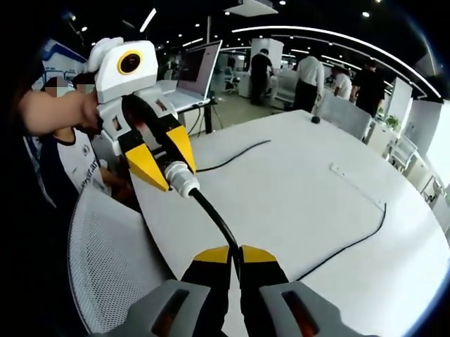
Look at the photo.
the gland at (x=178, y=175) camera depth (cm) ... 11.0
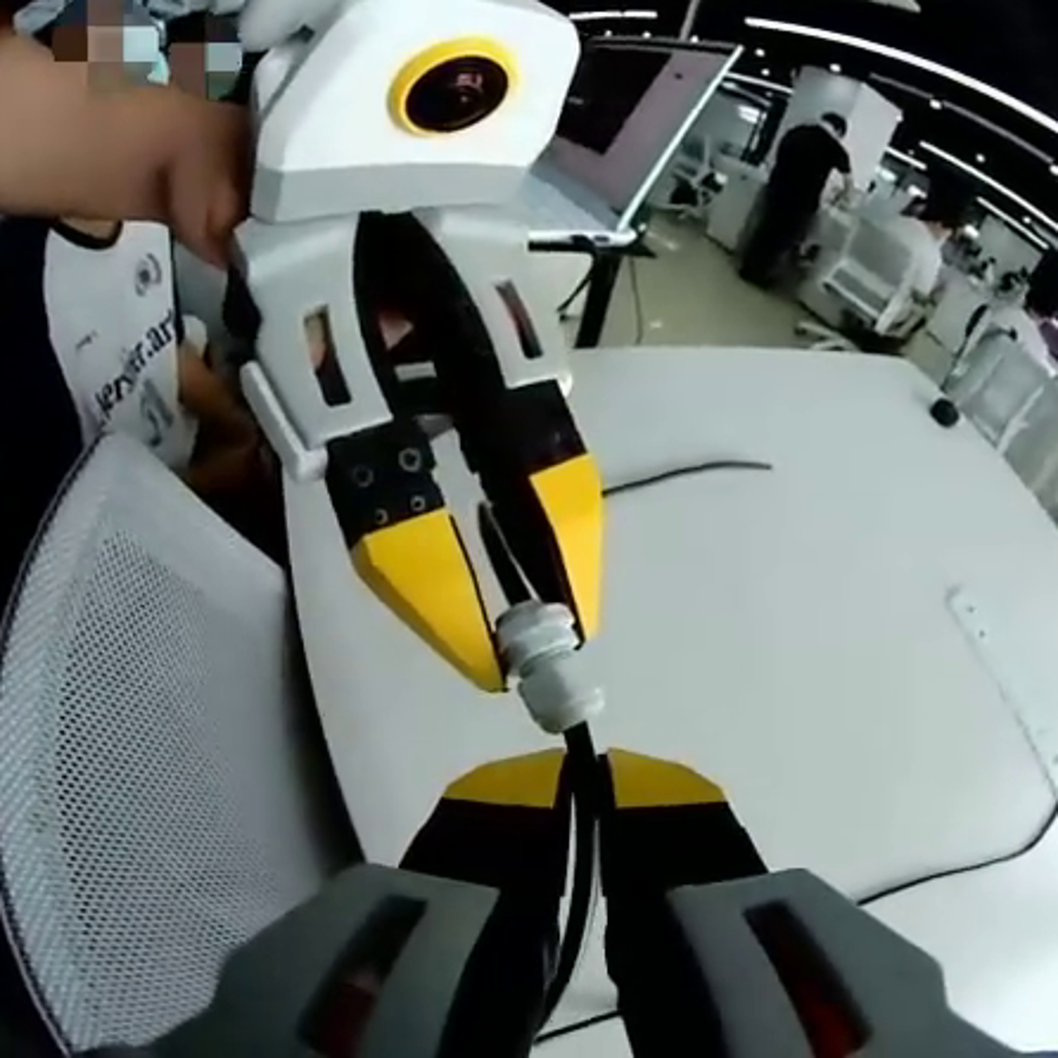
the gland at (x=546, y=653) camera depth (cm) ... 11.6
